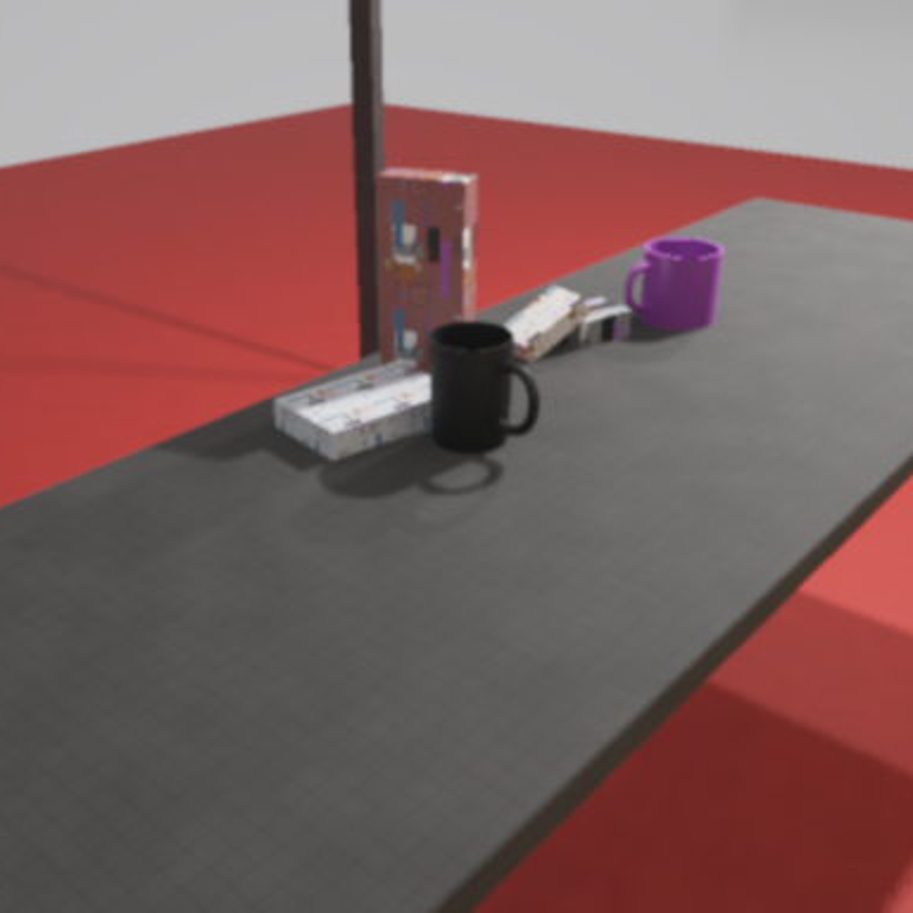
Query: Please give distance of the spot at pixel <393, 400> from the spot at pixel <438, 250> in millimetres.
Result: 154
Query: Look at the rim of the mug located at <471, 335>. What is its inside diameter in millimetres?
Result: 72
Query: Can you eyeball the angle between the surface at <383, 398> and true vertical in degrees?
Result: 90
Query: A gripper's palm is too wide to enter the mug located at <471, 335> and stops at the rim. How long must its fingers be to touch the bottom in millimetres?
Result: 96
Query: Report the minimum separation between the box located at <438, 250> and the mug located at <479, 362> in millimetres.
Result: 66
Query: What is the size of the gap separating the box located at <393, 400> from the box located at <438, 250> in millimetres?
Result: 11
